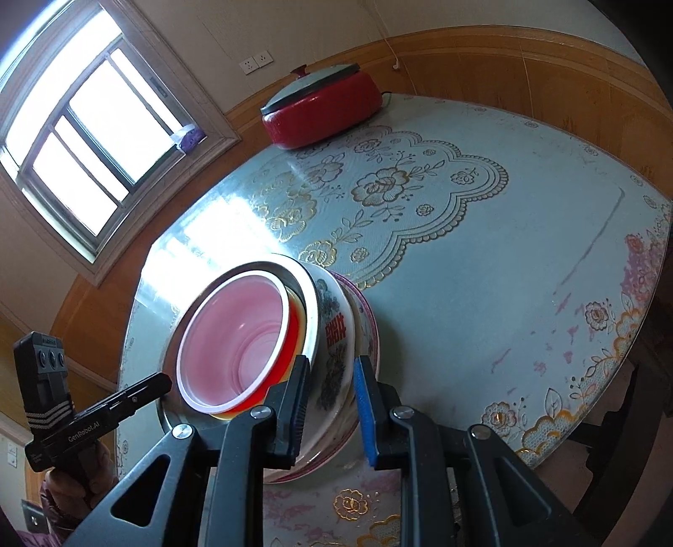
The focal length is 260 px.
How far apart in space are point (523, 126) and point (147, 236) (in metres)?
1.764

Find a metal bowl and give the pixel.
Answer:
(309, 307)

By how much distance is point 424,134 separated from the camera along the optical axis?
0.385 metres

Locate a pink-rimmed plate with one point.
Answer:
[370,333]

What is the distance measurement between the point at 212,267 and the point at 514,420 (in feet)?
1.561

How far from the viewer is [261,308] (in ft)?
0.595

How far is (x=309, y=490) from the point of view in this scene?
16.4 cm

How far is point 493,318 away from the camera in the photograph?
17.9 centimetres

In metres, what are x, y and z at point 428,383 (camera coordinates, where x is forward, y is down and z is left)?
(0.177, 0.068, -0.073)

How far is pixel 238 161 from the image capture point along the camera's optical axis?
4.045 feet

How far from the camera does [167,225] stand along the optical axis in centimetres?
128.7

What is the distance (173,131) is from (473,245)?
1.587 metres

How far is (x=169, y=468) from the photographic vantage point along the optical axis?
0.152 feet

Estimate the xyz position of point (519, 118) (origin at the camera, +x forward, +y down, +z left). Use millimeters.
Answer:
(301, -328, -353)

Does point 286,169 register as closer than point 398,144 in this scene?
No

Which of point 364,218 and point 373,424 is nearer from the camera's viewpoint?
point 373,424

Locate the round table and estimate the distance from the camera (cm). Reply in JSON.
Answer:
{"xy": [505, 274], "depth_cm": 19.2}

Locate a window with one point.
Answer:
(80,139)

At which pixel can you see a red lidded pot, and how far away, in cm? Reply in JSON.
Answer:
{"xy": [324, 105], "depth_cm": 46.5}

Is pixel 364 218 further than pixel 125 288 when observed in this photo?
No

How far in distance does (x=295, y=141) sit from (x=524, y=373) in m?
0.624

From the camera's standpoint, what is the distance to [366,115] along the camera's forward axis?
1.605 ft
